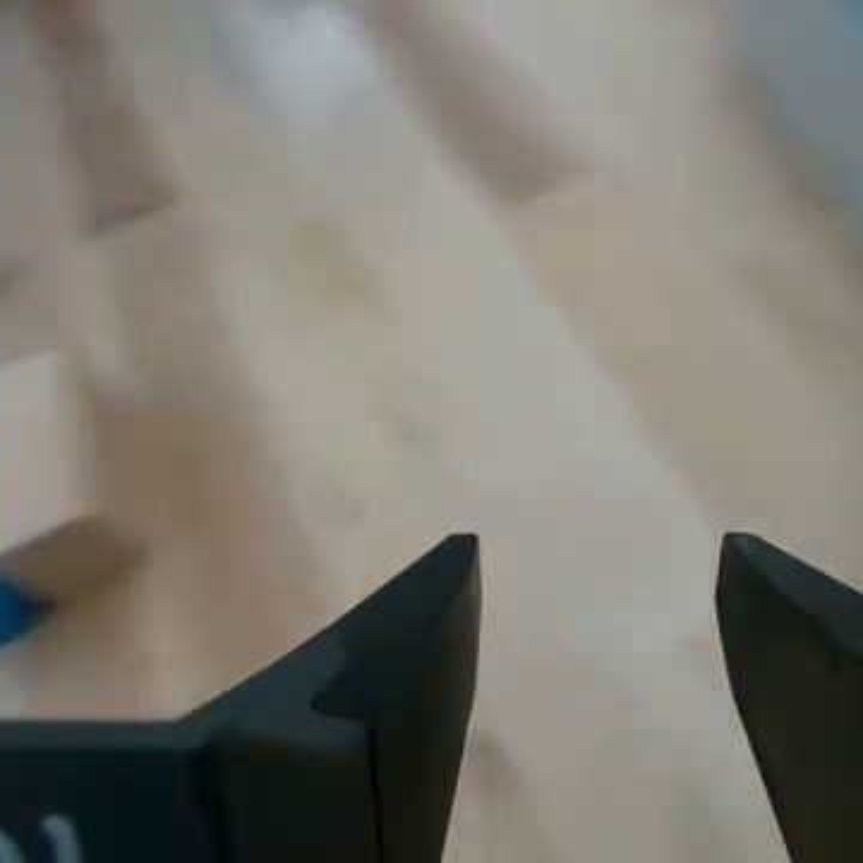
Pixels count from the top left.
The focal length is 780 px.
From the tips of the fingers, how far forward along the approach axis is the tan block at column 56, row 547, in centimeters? About 7.3 centimeters.
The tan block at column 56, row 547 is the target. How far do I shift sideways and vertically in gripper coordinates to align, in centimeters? 12.7 centimeters to the left, 3.7 centimeters down.
